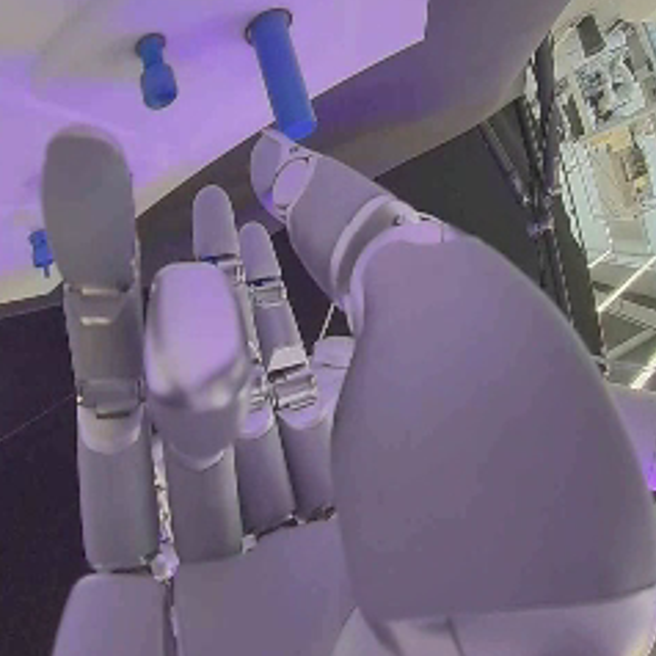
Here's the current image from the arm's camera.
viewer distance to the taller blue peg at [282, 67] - 0.127 meters
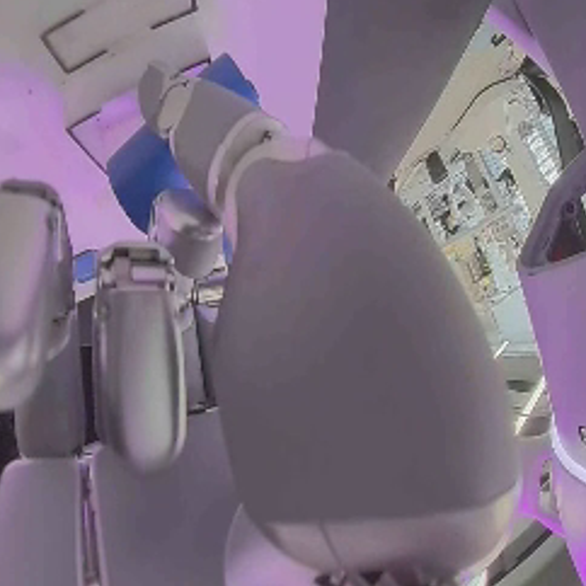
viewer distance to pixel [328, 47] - 0.159 meters
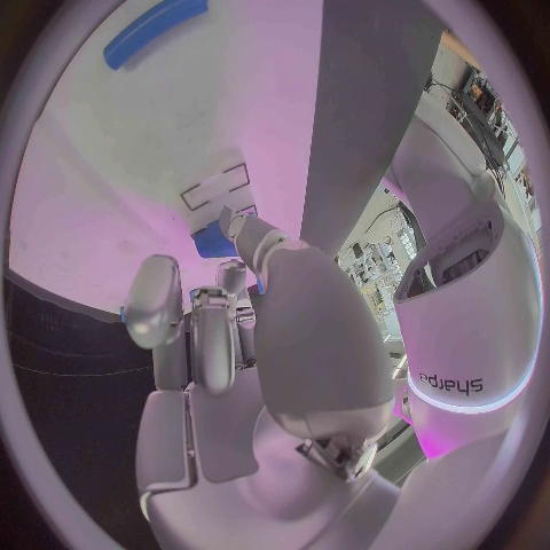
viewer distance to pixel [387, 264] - 2.358 meters
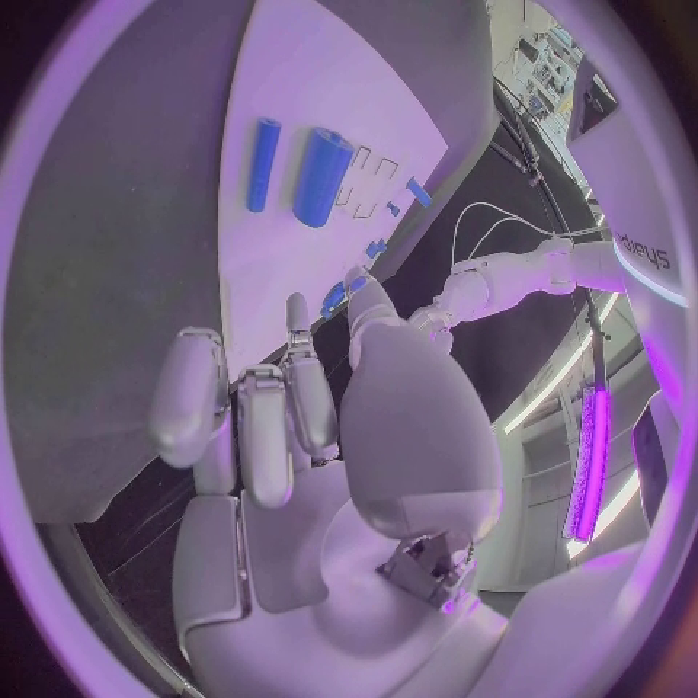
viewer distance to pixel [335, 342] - 1.091 meters
